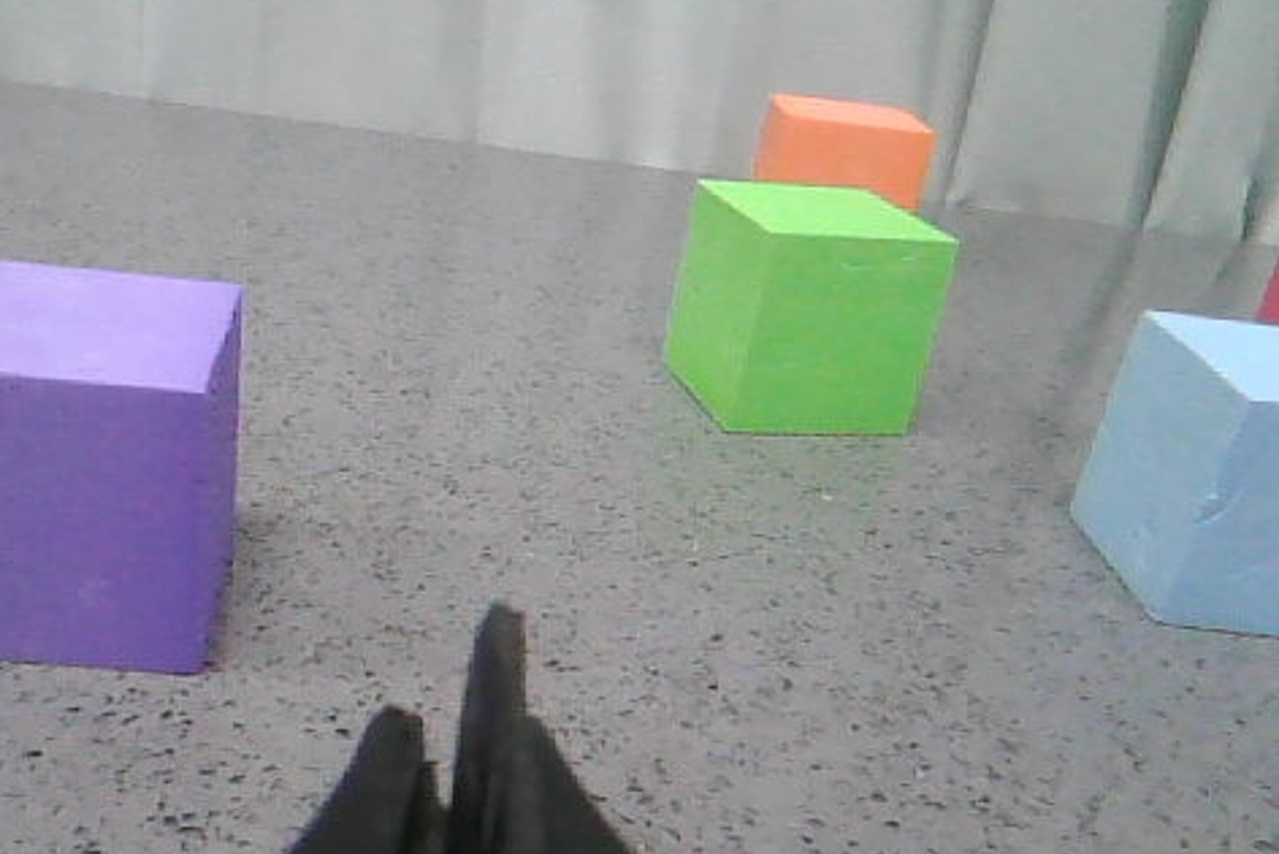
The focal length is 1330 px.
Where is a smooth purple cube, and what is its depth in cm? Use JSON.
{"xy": [50, 459], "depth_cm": 23.5}
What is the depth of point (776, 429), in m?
0.40
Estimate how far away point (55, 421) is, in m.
0.23
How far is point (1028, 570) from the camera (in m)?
0.34
